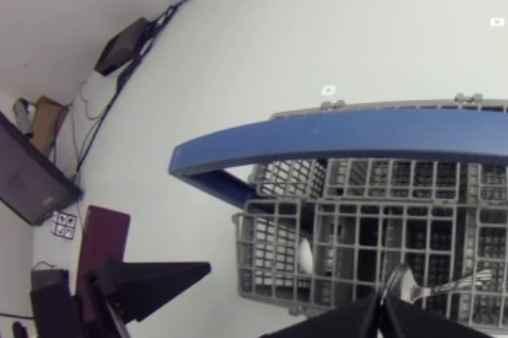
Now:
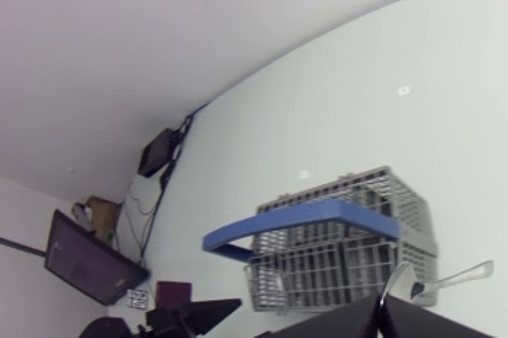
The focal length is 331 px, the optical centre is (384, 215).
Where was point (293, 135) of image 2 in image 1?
[322, 39]
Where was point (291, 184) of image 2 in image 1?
[310, 100]
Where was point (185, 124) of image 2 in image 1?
[165, 15]
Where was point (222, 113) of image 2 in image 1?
[218, 6]
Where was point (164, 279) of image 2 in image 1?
[98, 203]
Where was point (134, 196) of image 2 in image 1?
[84, 97]
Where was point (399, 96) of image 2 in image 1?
[493, 27]
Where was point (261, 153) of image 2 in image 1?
[267, 54]
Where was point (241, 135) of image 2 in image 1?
[240, 31]
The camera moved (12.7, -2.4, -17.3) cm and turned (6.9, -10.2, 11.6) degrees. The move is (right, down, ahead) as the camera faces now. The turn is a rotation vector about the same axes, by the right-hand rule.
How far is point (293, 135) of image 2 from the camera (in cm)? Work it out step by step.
Same point in image 1: (322, 39)
Lens distortion: too large to triangulate
Depth ~ 63.5 cm
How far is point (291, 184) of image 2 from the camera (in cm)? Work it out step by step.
Same point in image 1: (310, 100)
Lens distortion: too large to triangulate
Depth ~ 59.9 cm
